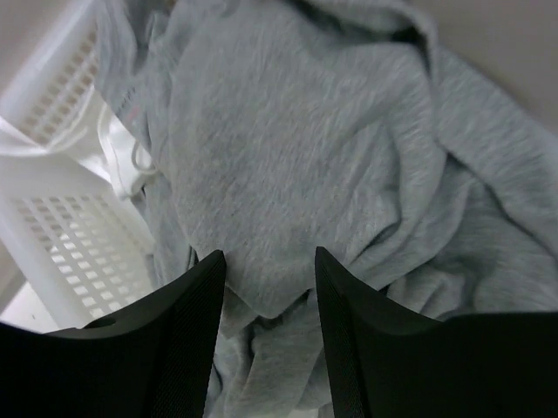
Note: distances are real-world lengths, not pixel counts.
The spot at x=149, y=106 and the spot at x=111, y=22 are 3.5 inches apart.
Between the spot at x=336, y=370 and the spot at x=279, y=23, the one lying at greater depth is the spot at x=279, y=23.
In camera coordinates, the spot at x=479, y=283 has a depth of 6.4 inches.
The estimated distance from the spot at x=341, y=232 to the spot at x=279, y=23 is 4.2 inches.
